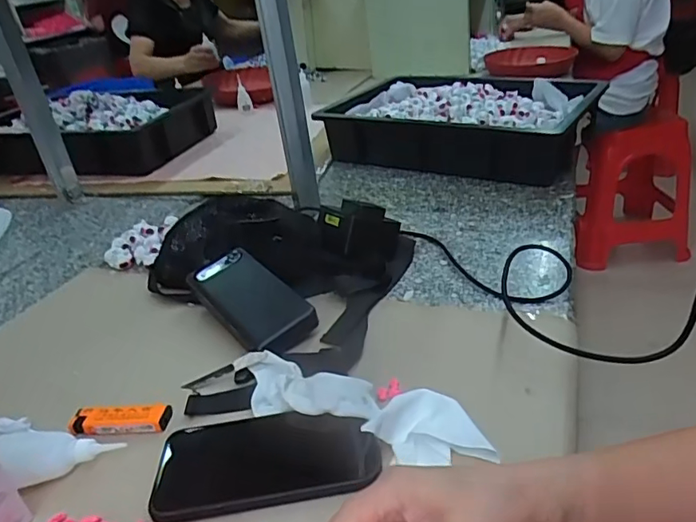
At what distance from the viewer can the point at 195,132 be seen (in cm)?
121.4

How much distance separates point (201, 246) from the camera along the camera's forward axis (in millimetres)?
640

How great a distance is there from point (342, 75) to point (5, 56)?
1024 millimetres

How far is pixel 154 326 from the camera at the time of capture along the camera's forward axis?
610 mm

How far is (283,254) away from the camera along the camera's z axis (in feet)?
2.048

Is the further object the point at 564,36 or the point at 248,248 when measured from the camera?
the point at 564,36

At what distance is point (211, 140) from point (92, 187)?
0.294m

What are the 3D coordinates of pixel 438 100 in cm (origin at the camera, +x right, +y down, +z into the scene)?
(16.1, -28.3, 93.8)

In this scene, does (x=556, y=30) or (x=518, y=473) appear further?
(x=556, y=30)

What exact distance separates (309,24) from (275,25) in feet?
3.964

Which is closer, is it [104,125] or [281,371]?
[281,371]

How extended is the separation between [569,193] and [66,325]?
0.688m

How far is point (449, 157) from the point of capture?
2.801 ft

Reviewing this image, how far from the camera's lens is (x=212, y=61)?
1.882 metres

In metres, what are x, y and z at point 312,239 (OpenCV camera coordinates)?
(-0.040, -0.025, 0.622)

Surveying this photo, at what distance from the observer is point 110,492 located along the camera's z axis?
0.415 metres

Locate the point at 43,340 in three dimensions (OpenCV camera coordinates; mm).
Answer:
(-338, 89, 622)

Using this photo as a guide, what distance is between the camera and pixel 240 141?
118.7 centimetres

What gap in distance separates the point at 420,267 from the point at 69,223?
60.6 centimetres

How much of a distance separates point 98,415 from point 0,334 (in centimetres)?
24.3

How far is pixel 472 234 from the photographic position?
0.688 metres

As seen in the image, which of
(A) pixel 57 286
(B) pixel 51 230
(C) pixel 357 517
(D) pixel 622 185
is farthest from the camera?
(D) pixel 622 185

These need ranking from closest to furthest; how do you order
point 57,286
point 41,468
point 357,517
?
point 357,517, point 41,468, point 57,286
